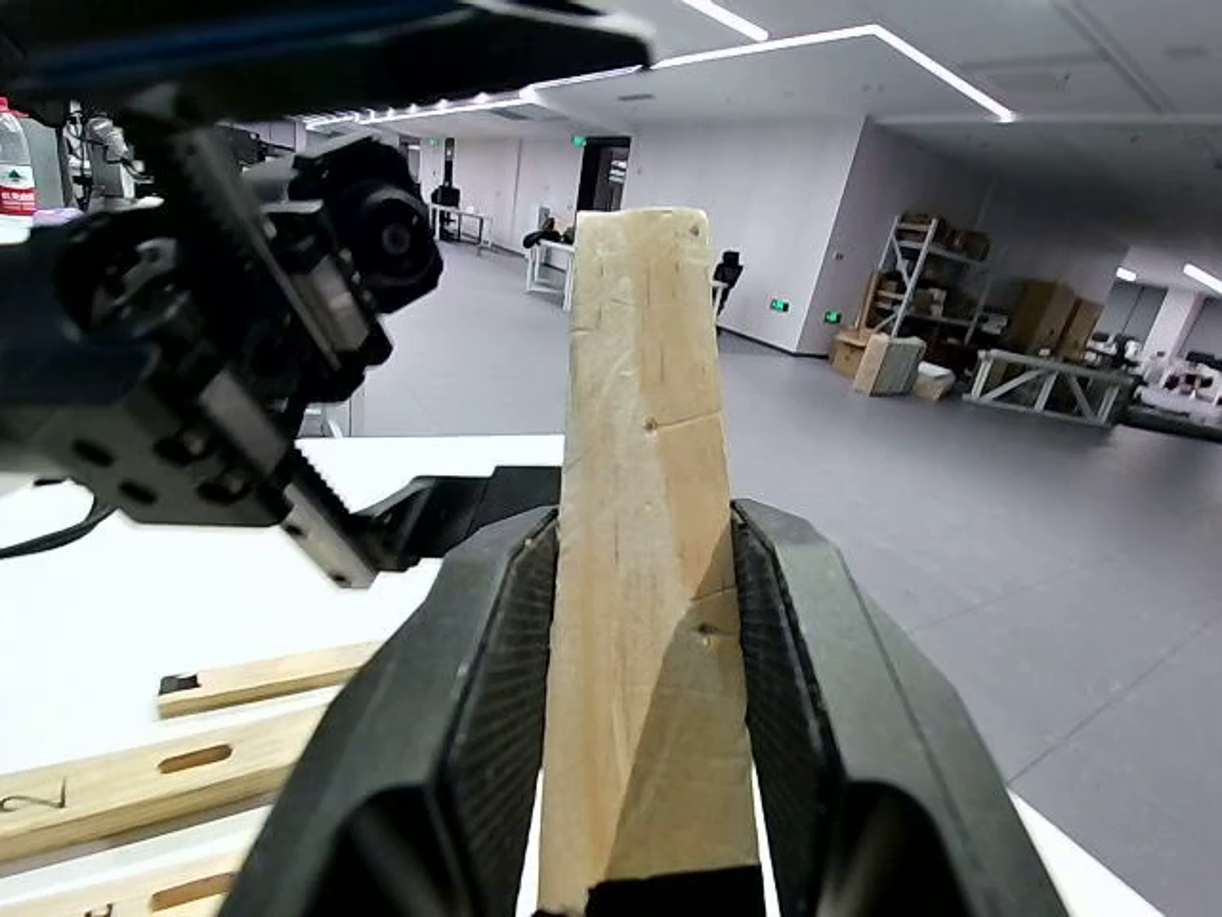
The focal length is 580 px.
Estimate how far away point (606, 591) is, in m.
0.094
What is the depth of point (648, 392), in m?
0.108
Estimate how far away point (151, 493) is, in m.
0.114
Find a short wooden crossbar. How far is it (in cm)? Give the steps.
Pixel: (646, 480)
Endpoints: (648, 209), (648, 875)
Span in pixels = 875 - 209 = 666 px
True span ~ 12.0 cm
Depth = focal length * true span / span in pixels = 580 * 12.0 / 666 = 10.5 cm
